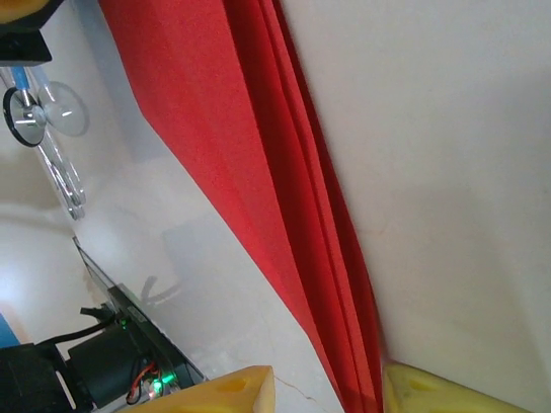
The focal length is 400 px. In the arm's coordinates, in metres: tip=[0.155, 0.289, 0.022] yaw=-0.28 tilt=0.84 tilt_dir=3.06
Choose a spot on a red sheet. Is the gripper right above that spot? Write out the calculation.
Red sheet: pixel (213, 65)
Spot straight below the gripper: (342, 373)
Error right in the image: about -0.043 m
Error up in the image: about 0.064 m
Image right, in the arm's axes = (cos(yaw), sin(yaw)) = (cos(-0.28), sin(-0.28)) = (0.961, -0.276)
Image up, in the arm's axes = (-sin(yaw), cos(yaw)) = (0.276, 0.961)
Move = error right * image right + error up * image up = -0.043 * (0.961, -0.276) + 0.064 * (0.276, 0.961) = (-0.024, 0.073) m
New position = tip + move = (0.155, 0.289) + (-0.024, 0.073) = (0.131, 0.362) m
Length of the move = sqrt((-0.024)^2 + 0.073^2) = 0.077 m
Lined up (within 0.02 m)? 0.077 >= 0.02, so no
